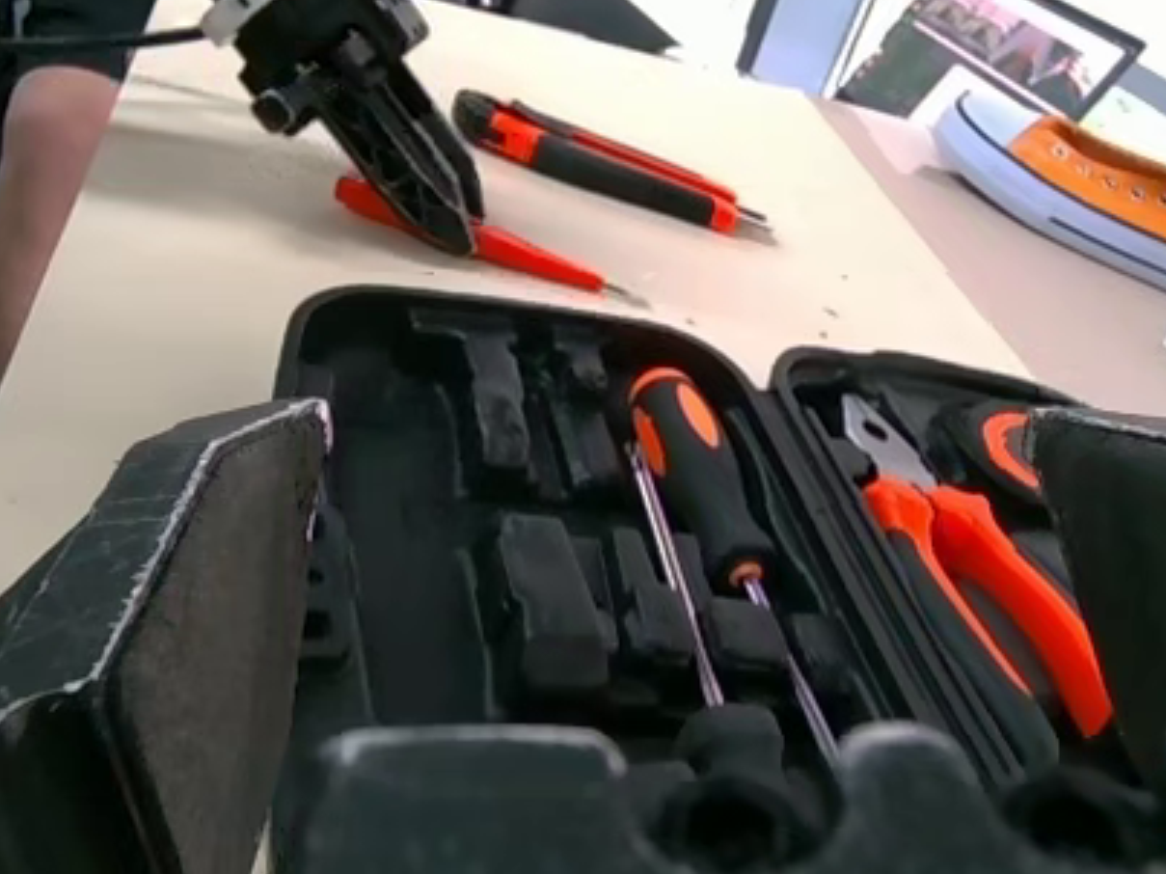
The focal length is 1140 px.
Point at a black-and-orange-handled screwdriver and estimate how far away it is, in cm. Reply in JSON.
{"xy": [551, 149], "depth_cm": 51.2}
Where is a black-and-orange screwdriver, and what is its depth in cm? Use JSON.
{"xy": [687, 452], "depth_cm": 32.2}
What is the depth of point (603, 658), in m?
0.253
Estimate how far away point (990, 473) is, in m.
0.348
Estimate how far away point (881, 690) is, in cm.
26.0
